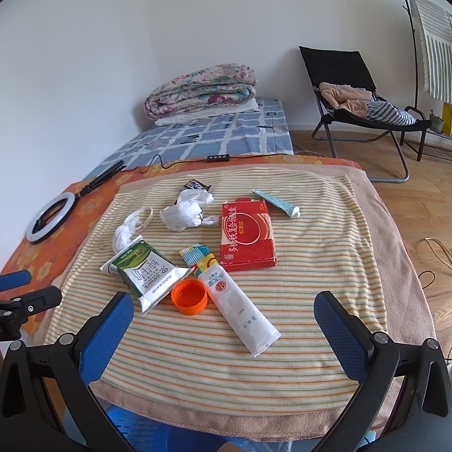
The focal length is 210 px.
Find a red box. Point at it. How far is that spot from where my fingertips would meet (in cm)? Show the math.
Where the fingertips would meet: at (225, 289), depth ≈ 12.9 cm
Red box: at (248, 238), depth ≈ 31.5 cm
Forward = object depth - fingertip depth = 31.5 - 12.9 = 18.6 cm
Right of the fingertips ≈ 3.4 cm
Down from the fingertips ≈ -2.5 cm
Distance = √(forward² + right² + down²) = √(18.6² + 3.4² + (-2.5)²) = 19.1 cm
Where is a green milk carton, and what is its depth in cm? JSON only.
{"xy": [145, 271], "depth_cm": 29.7}
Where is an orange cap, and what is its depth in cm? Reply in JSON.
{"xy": [189, 297], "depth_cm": 27.7}
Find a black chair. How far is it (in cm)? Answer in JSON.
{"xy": [339, 68], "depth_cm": 102.8}
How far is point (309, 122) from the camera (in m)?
1.539
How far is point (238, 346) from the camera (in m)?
0.224
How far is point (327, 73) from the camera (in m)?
1.057
